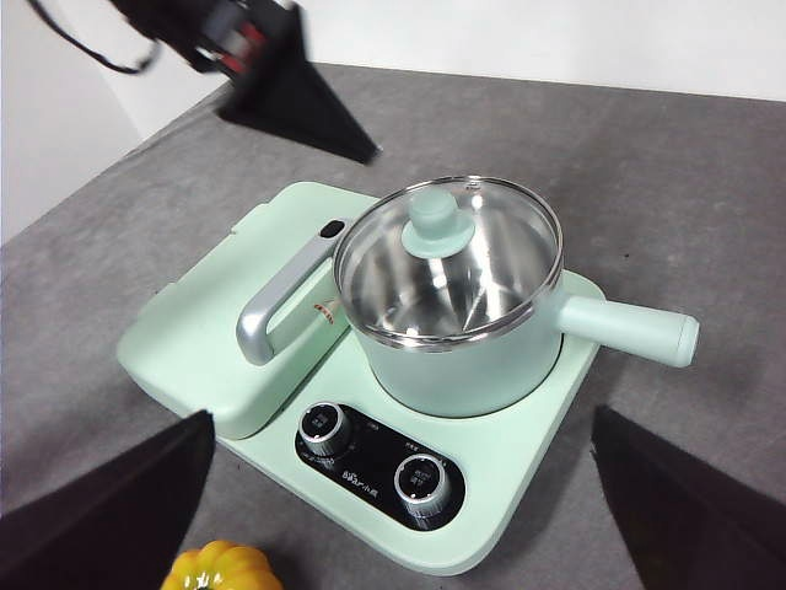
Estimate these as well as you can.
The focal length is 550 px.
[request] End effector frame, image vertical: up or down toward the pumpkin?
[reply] down
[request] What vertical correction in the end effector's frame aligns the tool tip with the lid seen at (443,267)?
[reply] 4.1cm down
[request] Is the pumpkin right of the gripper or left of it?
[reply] left
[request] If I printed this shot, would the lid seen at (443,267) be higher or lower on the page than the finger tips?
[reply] higher
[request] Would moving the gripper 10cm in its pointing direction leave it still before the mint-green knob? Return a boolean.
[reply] true
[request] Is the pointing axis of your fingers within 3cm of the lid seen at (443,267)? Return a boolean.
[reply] false
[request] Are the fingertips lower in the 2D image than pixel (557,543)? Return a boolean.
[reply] false
